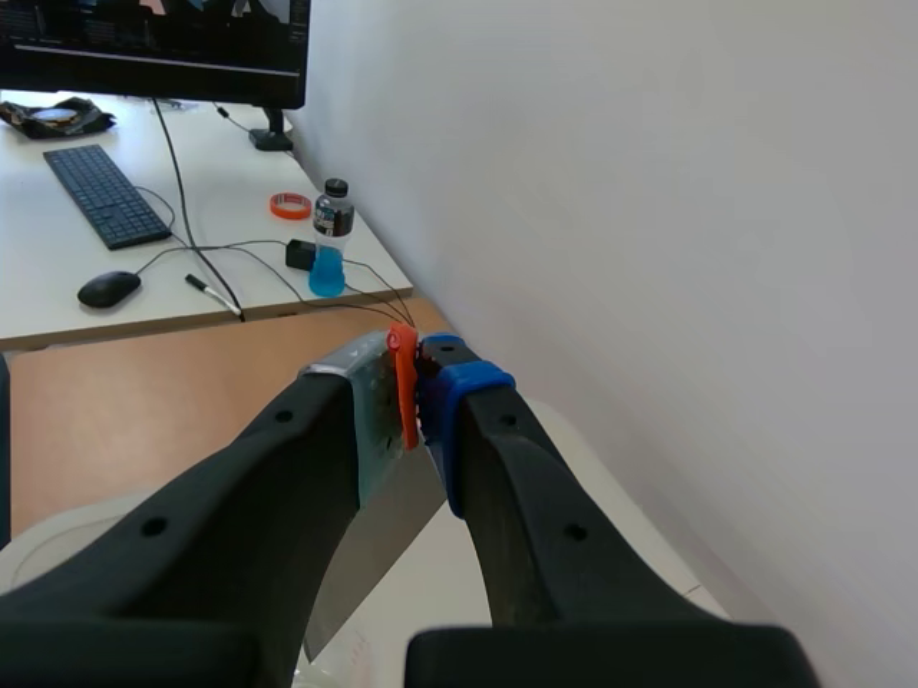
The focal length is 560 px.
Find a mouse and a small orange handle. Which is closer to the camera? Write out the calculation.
Mouse: at (106, 290), depth ≈ 91.7 cm
Small orange handle: at (403, 337), depth ≈ 12.1 cm
Compare the depths: 12.1 < 91.7
Closer: small orange handle
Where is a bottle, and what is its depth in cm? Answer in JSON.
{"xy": [333, 214], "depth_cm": 96.6}
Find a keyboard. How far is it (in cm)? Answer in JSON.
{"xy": [109, 201], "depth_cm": 111.8}
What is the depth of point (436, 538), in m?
0.505
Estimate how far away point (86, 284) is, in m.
0.911
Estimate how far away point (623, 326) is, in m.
0.744
